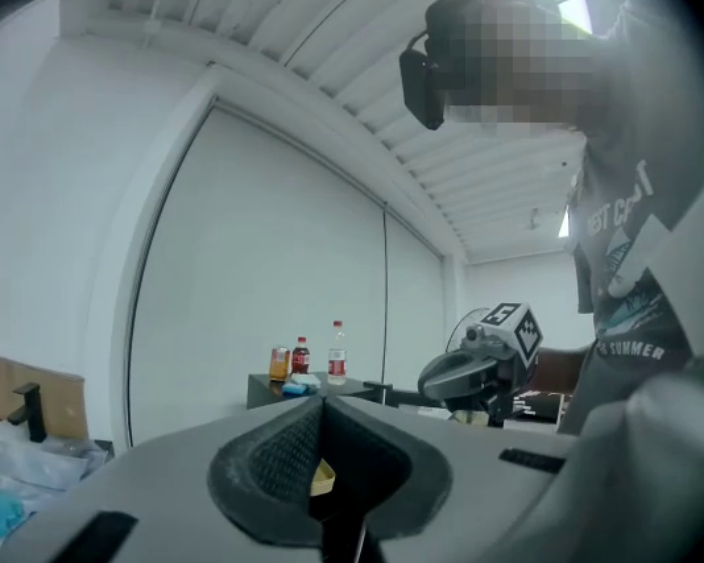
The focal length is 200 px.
In this picture, how far from the camera is the spot at x=410, y=375?
Answer:
It's about 1.87 m away.
What distance separates the spot at x=201, y=351 from the camera?
Answer:
I'd say 0.68 m.
What's the camera's distance to the spot at x=295, y=197?
Answer:
1.18 m, roughly.
